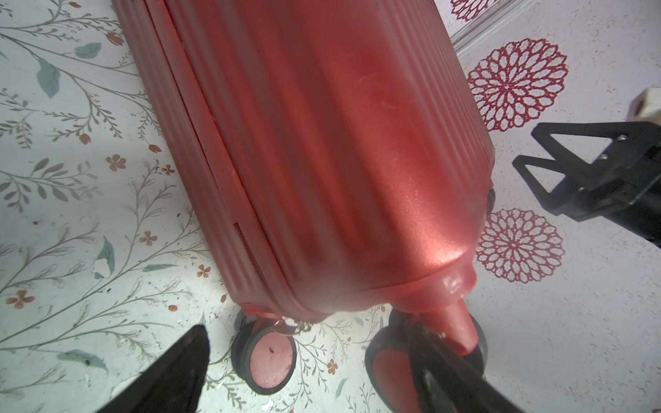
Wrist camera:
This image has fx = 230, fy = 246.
Pointing the TCP at the wheel near 262,350 means moving it in the image down.
In the pointing direction, the distance still to close between the jaws and the wheel near 262,350 is 7.4 cm.
For the fingers to line up with the wheel near 262,350, the hand should shift 4.9 cm to the left.
For the fingertips to be even with the suitcase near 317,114, the arm must advance 5.4 cm.
Aiming the tool tip at the suitcase without moving forward requires 0.1 cm to the right and 7.5 cm up.
